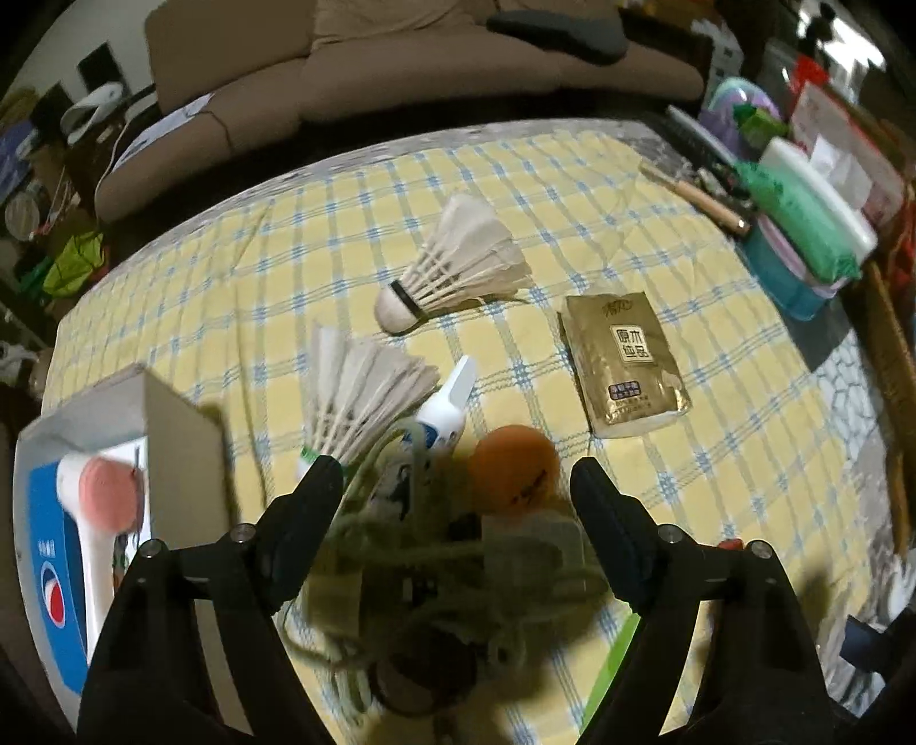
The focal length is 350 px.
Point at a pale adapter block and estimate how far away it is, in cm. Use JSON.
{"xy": [533, 538], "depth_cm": 12.5}
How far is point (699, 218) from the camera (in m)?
0.24
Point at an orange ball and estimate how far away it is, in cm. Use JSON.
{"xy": [512, 464], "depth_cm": 13.1}
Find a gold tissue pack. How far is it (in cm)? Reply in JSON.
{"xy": [624, 361], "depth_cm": 15.5}
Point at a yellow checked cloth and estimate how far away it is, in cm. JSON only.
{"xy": [716, 401], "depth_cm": 17.0}
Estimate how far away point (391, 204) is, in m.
0.25
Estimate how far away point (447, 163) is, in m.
0.28
